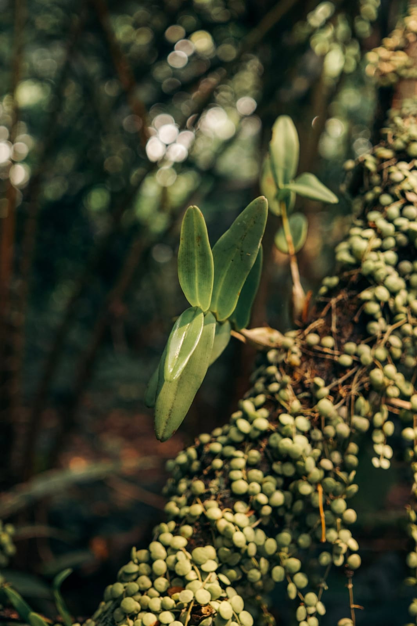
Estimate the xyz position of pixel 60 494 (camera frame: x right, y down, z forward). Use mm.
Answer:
(-458, 563, 1449)

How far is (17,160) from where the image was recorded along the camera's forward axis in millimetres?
994

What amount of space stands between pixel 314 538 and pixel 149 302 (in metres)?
2.43

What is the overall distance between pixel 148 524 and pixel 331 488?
0.86 m

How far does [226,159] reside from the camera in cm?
371

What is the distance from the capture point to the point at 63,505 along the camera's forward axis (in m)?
1.46

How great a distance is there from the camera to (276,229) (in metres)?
1.08

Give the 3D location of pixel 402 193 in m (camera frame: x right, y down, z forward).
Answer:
(0.21, -0.13, 0.51)

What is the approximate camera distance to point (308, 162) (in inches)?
45.1

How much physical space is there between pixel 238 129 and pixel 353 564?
3.40ft

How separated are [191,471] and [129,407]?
195cm

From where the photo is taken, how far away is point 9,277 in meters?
1.00

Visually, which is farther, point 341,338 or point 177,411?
point 341,338

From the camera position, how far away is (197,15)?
4.18 feet

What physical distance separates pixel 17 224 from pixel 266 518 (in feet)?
5.02

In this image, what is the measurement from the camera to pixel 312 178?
53cm

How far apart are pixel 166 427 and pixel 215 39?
4.38 feet

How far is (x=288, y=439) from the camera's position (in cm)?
43

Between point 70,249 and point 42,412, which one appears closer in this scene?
point 42,412

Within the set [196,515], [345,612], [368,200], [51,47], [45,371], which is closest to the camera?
[196,515]

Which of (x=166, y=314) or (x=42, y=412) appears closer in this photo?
(x=42, y=412)

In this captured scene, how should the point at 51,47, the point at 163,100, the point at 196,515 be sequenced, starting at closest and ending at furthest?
1. the point at 196,515
2. the point at 163,100
3. the point at 51,47

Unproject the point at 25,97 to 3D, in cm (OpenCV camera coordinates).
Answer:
(-97, -114, 247)
